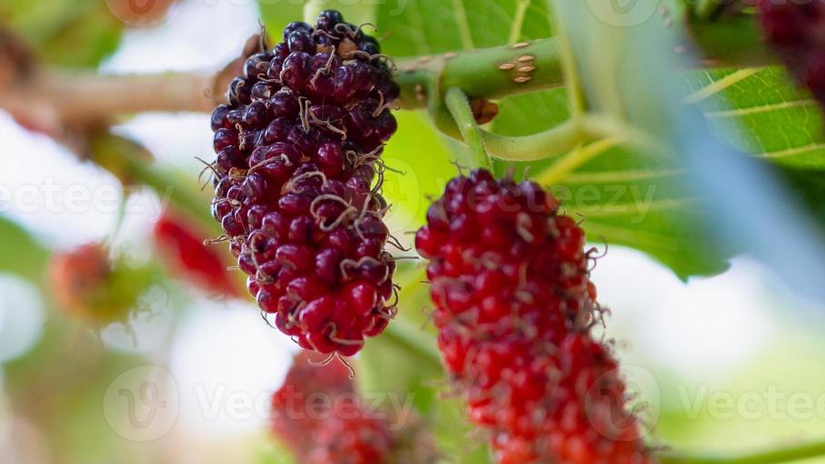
**Question:** Sanity check: how long is the red mulberry at (311, 181) really?
**Answer:** 2.8 cm

**Question:** What does the red mulberry at (311, 181) measure across?
**Answer:** 1.4 cm

**Question:** Checking: how far is the mulberry cluster at (531, 342) from my camera right now?
**Answer:** 11.7 cm

